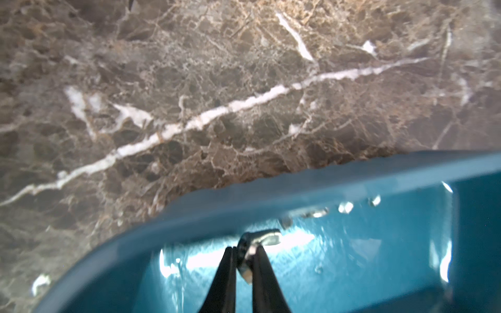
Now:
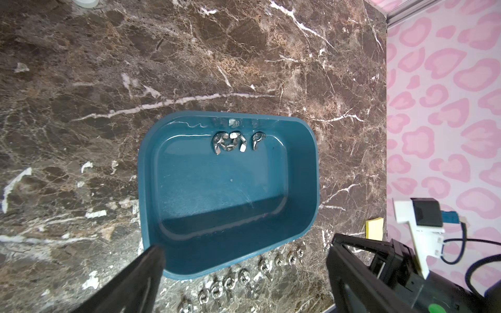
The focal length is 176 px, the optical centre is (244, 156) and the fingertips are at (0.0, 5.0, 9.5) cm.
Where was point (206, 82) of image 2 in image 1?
[250, 64]
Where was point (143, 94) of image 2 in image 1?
[116, 126]
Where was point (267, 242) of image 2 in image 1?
out of view
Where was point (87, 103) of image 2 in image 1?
[14, 168]
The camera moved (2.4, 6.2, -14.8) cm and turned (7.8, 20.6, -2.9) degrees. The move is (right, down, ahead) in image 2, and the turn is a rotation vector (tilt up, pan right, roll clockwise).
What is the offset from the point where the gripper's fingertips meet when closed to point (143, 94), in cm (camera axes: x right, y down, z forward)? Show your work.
In image 1: (116, 126)
Lens distortion: small
With the camera's turn undone = (116, 126) rotated by (-7.8, -20.6, 2.9) degrees = (-15, 131)
Disparity in x = -15 - 143 = -158 px
Pixels from centre = -15 - 244 = -259 px
Depth = (focal length * move right - pixels from centre * move ahead) / disparity = (176 * 2.4 - (-259) * (-14.8)) / (-158) = (422.4 - 3833.2) / (-158) = -3410.8 / (-158) = 21.6 cm
Right of the camera: about -12.5 cm
Down from the camera: about -7.1 cm
From the fingertips = (right, down, depth) - fingertips = (-12.5, -7.1, 21.6) - (0.0, 5.0, 9.5) = (-12.5, -12.1, 12.1) cm
If I closed now, would that point be between the fingertips? no
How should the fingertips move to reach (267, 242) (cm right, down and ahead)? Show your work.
In image 1: out of view, so can't triangulate
Depth by eye: about 23.4 cm
Right of the camera: about 3.1 cm
Down from the camera: about 10.8 cm
From the fingertips = (right, down, depth) - fingertips = (3.1, 10.8, 23.4) - (0.0, 5.0, 9.5) = (3.1, 5.8, 13.9) cm
If I closed now, would that point be between the fingertips? no
